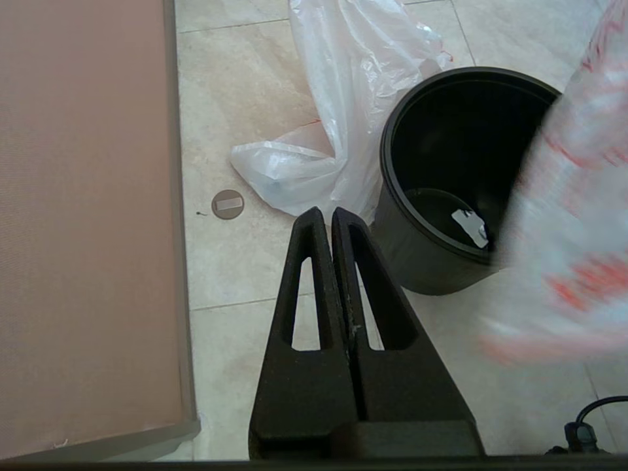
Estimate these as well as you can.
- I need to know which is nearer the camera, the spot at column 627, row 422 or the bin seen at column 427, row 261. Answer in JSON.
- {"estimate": "bin seen at column 427, row 261"}
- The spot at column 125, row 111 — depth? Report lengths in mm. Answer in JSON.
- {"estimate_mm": 525}
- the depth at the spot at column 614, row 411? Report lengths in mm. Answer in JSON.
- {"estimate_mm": 640}
